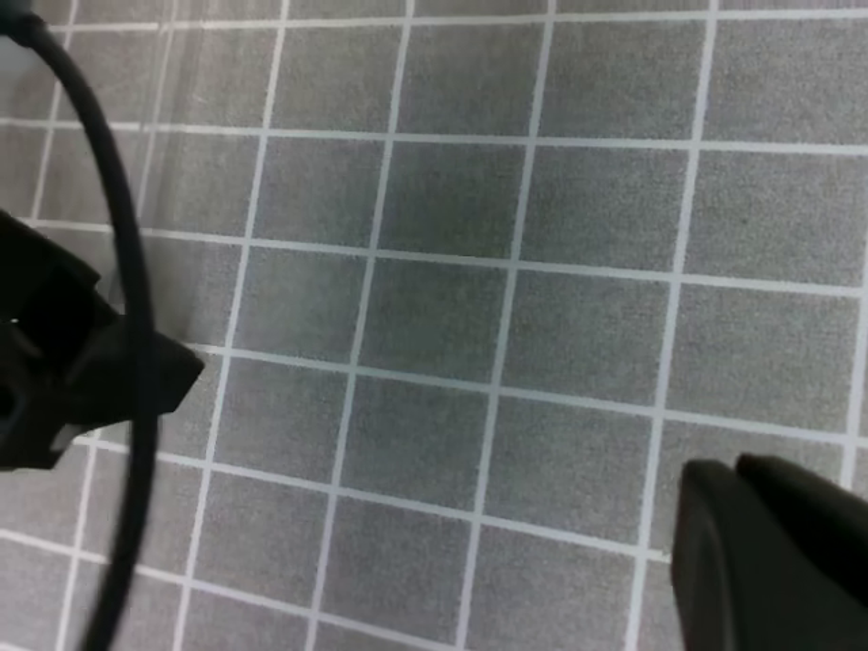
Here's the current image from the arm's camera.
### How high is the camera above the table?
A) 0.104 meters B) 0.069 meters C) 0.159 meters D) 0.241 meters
D) 0.241 meters

